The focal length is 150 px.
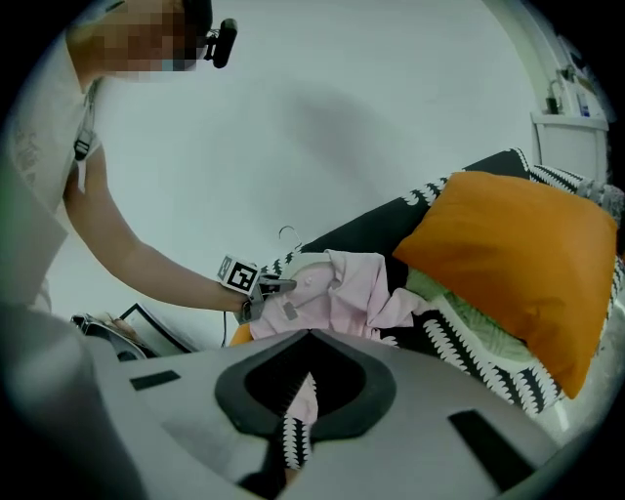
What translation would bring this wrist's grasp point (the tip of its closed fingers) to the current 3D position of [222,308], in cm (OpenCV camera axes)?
(-20.0, 7.6, 19.7)

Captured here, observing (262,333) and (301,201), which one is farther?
(301,201)

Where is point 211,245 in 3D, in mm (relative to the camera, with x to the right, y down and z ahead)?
(-497, -37, 658)

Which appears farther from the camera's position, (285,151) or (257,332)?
(285,151)

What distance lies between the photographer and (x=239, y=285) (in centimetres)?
30.3

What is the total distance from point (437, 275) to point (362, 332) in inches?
9.95

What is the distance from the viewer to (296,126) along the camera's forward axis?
0.429 meters

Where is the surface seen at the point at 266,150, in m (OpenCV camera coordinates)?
(-0.166, -0.379, 0.473)

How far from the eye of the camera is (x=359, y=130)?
412 millimetres

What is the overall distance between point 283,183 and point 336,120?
29.5 cm

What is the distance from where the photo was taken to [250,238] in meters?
0.628

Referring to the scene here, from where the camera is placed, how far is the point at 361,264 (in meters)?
0.409

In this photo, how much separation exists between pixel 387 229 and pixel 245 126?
648 mm

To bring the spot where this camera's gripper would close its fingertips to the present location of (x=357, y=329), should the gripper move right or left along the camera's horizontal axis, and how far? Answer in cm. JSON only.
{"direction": "right", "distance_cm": 14.4}

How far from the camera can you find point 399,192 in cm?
48.5

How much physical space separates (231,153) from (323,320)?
0.691 m

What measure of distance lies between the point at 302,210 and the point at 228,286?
1.262ft

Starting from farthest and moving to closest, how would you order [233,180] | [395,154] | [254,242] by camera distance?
[254,242], [233,180], [395,154]

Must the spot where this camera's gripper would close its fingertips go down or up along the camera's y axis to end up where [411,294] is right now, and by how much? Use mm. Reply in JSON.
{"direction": "down", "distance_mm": 57}

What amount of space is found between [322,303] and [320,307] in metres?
0.013

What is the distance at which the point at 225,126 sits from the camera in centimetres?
43.2

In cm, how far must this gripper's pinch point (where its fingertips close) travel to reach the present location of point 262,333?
36.5

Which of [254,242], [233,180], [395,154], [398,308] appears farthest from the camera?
[254,242]

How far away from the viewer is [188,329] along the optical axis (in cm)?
107.6

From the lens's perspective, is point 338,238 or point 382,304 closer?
point 382,304

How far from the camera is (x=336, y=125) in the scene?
41.5 centimetres

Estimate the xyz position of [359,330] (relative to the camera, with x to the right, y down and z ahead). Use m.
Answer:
(0.143, 0.227, 0.392)
